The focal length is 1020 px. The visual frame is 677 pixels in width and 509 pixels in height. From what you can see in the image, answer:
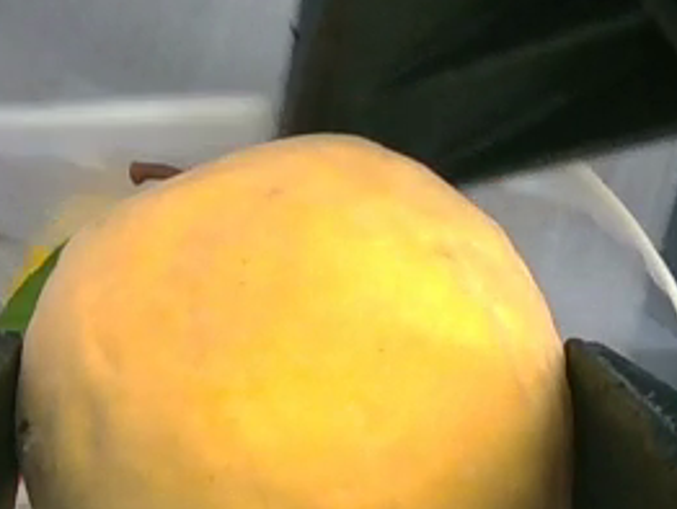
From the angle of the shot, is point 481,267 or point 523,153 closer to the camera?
point 481,267

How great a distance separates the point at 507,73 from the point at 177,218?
0.058 m

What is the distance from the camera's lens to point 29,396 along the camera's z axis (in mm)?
130

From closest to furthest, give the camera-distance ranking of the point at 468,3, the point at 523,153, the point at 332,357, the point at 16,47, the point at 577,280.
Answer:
1. the point at 332,357
2. the point at 468,3
3. the point at 523,153
4. the point at 16,47
5. the point at 577,280

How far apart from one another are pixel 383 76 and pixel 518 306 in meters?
0.044

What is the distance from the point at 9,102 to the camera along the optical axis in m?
0.371

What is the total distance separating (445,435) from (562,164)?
0.062 metres

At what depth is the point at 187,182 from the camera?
133 mm

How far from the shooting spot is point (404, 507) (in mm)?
116

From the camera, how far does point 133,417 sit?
0.385 feet

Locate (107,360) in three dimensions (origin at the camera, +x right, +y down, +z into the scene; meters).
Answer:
(-0.028, 0.013, 0.120)

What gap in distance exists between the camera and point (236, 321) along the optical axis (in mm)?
119

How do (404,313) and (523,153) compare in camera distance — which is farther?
(523,153)

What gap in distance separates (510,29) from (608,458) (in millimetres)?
62

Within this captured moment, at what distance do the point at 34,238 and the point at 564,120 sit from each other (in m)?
0.256

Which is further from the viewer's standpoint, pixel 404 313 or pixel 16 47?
pixel 16 47

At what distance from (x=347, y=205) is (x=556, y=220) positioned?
0.304 metres

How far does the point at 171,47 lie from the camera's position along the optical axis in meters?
0.386

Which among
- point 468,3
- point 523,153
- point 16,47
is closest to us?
point 468,3

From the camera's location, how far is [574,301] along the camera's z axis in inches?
16.45

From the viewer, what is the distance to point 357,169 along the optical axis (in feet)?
0.434

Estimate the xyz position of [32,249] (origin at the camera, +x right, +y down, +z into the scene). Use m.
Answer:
(-0.112, -0.002, 0.369)

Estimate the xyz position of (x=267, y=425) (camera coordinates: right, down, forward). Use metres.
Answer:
(-0.008, 0.019, 0.115)
